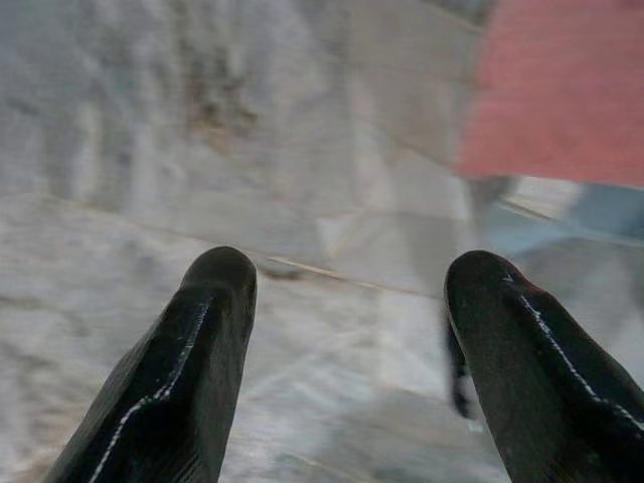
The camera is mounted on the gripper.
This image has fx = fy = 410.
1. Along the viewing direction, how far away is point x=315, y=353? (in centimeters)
67.7 cm.
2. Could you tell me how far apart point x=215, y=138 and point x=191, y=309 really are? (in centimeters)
73.5 cm.
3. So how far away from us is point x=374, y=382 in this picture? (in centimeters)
65.7 cm.
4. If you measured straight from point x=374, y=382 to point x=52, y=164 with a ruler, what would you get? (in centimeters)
77.6 cm.
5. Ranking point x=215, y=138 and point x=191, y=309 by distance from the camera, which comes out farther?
Point x=215, y=138.
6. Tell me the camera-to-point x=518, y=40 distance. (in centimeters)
27.8 cm.
